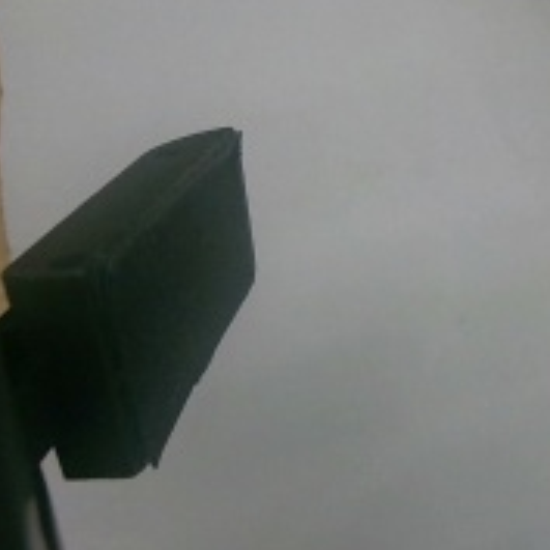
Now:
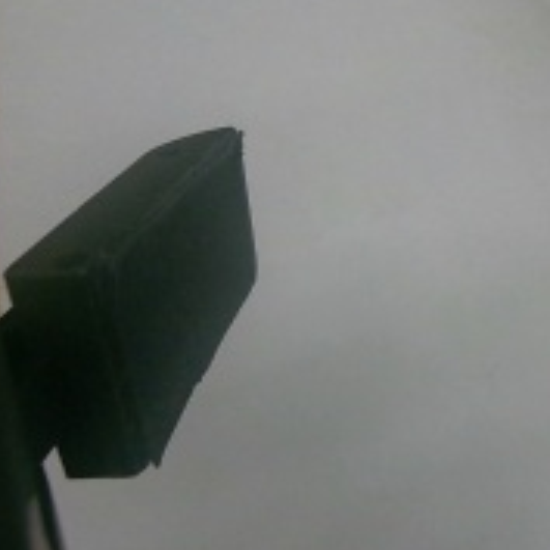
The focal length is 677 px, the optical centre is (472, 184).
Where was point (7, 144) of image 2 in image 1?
[16, 123]
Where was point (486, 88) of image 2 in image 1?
[463, 58]
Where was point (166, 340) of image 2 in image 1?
on the gripper
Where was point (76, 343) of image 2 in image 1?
on the gripper
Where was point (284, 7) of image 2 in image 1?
out of view
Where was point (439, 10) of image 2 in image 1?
out of view
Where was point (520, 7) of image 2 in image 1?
out of view
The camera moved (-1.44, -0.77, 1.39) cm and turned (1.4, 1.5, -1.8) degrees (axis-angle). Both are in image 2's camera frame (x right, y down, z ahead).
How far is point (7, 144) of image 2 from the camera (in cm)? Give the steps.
Same point in image 1: (16, 123)
Lens distortion: too large to triangulate
Depth by eye ~ 20.1 cm
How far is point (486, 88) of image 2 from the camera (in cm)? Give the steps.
Same point in image 1: (463, 58)
Lens distortion: small
Corrected for the turn = (463, 58) rotated by (-1.4, -1.5, 1.8) degrees = (449, 74)
Disparity in x = 449 - 486 = -37 px
Pixels from centre = 449 - 472 = -23 px
Depth = (focal length * move right - pixels from centre * move ahead) / disparity = (677 * (-1.44) - (-23) * 1.39) / (-37) = (-974.88 - (-31.97)) / (-37) = -942.91 / (-37) = 25.5 cm
